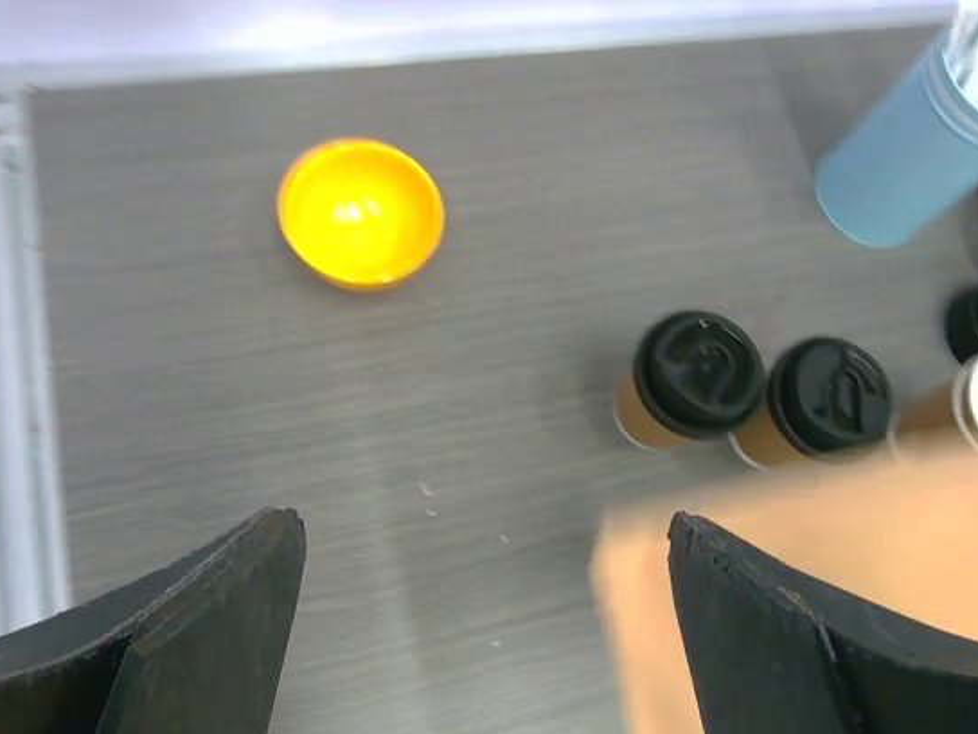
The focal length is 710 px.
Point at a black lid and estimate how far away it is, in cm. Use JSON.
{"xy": [700, 376], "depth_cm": 45.3}
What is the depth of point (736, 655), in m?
0.107
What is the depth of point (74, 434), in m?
0.485
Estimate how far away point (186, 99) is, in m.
0.565
